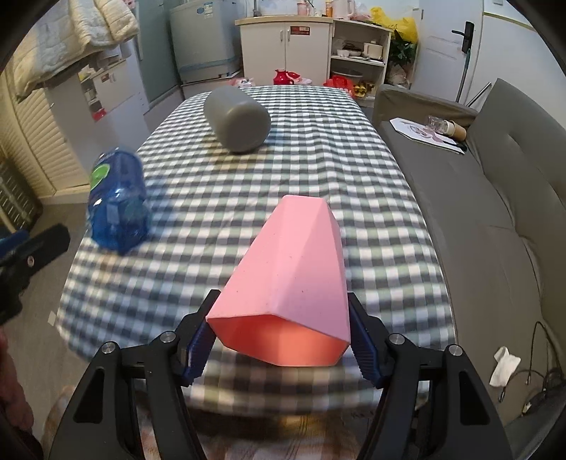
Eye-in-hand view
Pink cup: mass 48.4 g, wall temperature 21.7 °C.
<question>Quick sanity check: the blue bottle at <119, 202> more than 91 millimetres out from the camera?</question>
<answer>Yes.</answer>
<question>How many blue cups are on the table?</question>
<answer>There is one blue cup on the table.</answer>
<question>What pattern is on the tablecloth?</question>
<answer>Black and white checks</answer>
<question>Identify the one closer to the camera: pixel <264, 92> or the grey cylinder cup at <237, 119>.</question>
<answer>grey cylinder cup at <237, 119></answer>
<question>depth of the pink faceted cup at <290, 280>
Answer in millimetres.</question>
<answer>85</answer>
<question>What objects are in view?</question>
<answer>Pink cup, blue cup, grey cup, table, grey sofa, white cabinet, door</answer>
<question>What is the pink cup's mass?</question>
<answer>48.4 g</answer>
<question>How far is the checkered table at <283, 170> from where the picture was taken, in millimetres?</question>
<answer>235</answer>
